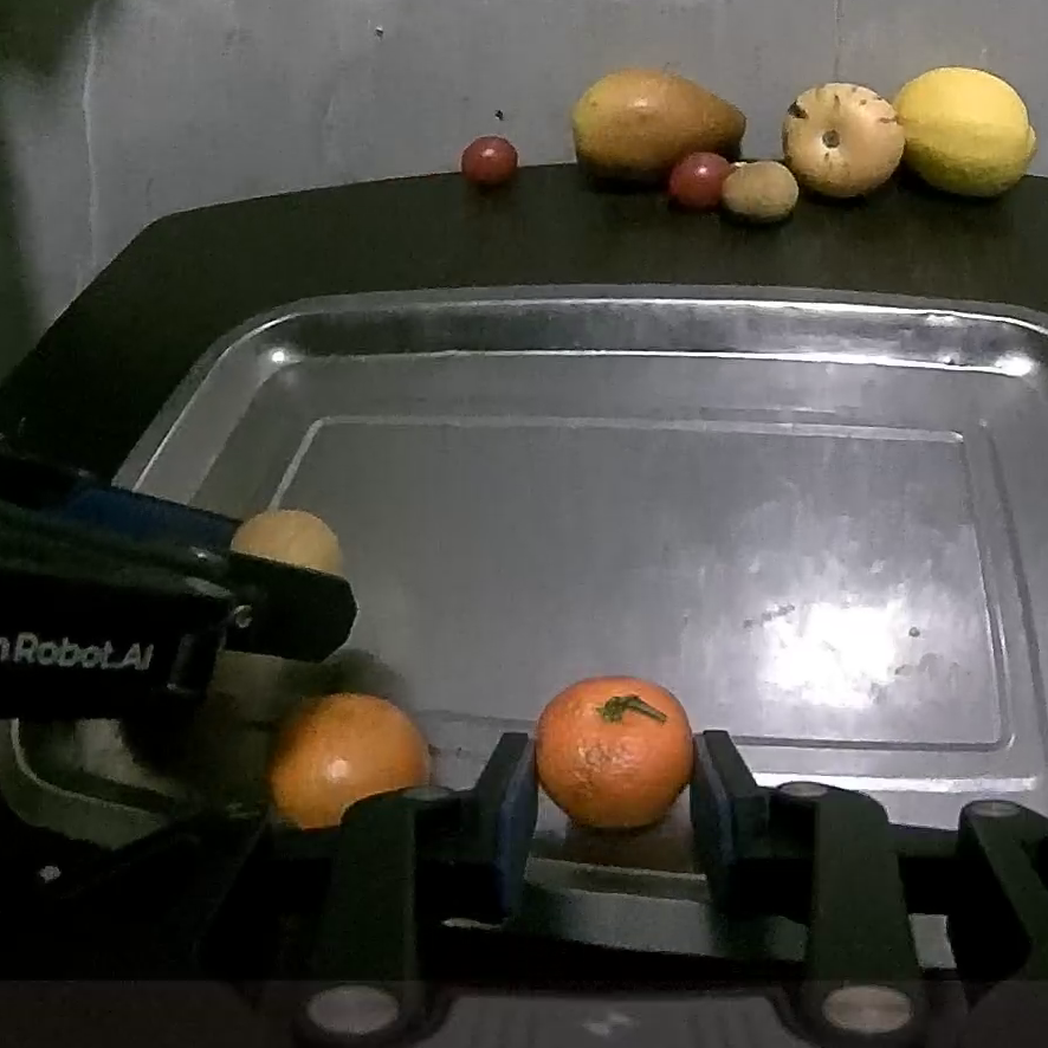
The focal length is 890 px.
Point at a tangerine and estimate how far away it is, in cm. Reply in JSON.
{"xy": [613, 752], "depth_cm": 13.6}
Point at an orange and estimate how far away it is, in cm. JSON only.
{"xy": [347, 758], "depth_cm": 16.1}
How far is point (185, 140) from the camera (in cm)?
38.2
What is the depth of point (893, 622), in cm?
20.4
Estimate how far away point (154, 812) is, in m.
0.182
